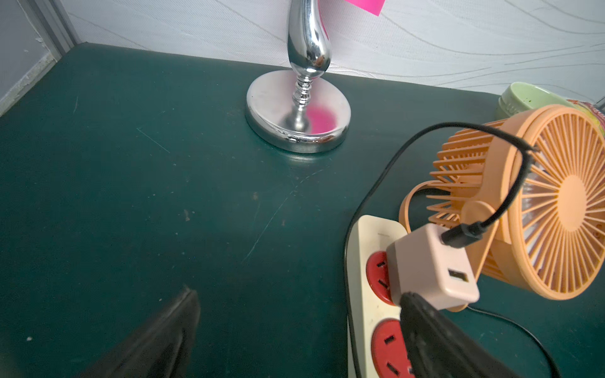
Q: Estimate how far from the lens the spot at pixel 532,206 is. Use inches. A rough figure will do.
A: 5
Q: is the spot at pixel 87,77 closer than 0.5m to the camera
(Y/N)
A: Y.
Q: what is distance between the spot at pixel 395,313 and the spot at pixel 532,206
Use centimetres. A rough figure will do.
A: 11
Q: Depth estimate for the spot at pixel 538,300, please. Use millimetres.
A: 197
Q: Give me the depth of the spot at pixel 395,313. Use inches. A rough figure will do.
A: 6
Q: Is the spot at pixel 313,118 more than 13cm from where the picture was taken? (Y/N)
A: Y.
